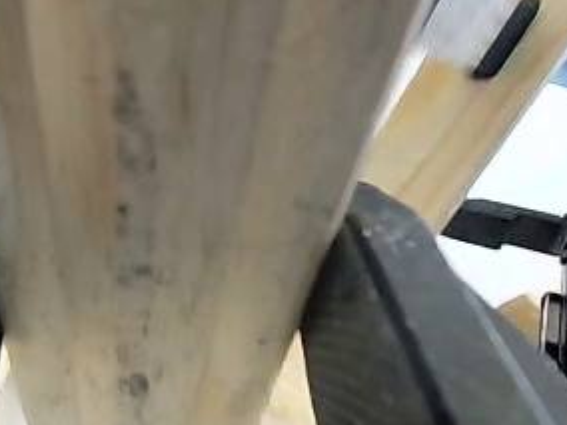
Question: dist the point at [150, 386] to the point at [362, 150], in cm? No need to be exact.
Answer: 5 centimeters.

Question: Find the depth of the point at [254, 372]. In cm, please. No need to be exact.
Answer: 9 centimeters.

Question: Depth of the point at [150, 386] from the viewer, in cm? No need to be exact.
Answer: 9 centimeters.

